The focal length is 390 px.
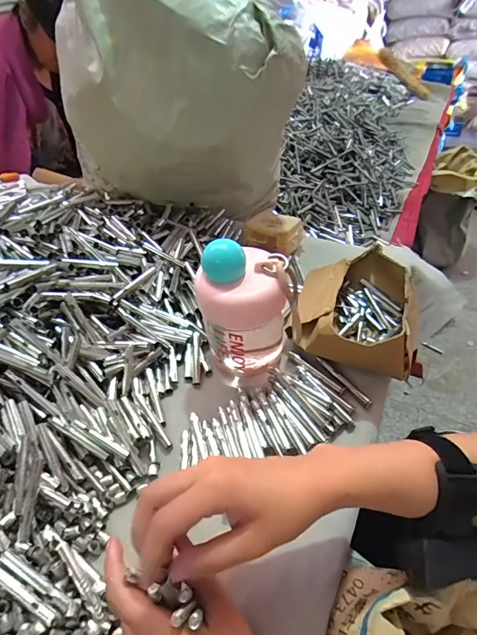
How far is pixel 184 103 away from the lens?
0.50m

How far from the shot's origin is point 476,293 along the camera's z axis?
1487 mm

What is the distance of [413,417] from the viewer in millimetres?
1160

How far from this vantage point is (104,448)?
14.86 inches

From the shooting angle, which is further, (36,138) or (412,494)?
(36,138)

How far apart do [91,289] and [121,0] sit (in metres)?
0.35

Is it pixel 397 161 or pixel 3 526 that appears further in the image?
pixel 397 161

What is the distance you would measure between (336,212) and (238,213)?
375 mm

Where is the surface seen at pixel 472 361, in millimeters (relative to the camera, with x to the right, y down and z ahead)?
(773, 147, 1292)

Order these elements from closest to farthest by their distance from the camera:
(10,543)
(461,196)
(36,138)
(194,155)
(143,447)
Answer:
(10,543)
(143,447)
(194,155)
(36,138)
(461,196)

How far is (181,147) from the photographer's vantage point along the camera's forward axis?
1.803 ft

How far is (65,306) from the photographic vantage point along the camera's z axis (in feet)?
1.50

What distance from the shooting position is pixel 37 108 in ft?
3.87

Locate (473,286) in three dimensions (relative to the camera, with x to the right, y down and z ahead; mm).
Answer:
(961, -126, 1600)

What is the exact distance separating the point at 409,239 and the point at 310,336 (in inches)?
29.89

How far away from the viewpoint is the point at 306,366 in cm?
45.4

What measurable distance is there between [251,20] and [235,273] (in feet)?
0.99

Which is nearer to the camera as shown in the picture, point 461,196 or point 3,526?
point 3,526

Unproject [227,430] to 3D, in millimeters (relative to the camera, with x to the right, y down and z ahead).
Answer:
(-11, 113, 391)

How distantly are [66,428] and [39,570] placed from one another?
11.7cm

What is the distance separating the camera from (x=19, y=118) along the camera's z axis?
1.12 m

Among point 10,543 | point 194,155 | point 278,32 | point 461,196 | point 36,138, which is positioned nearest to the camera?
point 10,543

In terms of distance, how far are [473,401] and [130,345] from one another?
1111 millimetres
